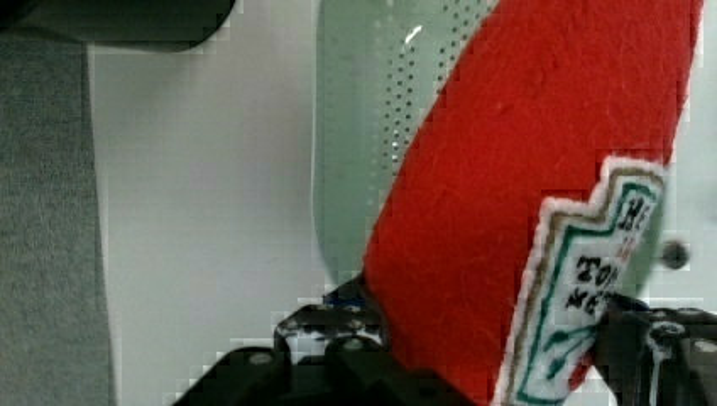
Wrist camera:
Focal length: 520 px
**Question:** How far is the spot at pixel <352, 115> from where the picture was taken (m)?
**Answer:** 0.318 meters

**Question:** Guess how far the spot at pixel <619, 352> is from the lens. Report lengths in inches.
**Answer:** 5.2 inches

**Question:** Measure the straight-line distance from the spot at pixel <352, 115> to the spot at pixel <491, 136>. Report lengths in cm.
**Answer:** 19.6 centimeters

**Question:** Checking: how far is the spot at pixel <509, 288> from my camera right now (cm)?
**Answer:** 13.0 centimeters

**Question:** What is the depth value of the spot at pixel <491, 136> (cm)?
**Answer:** 12.8 centimeters

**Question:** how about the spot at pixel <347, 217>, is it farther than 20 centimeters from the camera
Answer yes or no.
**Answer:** yes

